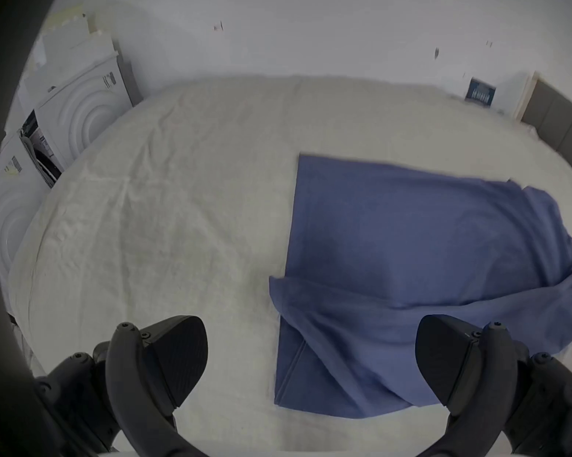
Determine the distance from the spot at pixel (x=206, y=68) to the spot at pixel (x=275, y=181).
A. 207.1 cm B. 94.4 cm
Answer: B. 94.4 cm
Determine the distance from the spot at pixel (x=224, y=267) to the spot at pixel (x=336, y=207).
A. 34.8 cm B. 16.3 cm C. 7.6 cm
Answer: B. 16.3 cm
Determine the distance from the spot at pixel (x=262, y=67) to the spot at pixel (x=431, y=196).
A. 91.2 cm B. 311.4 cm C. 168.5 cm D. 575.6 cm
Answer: A. 91.2 cm
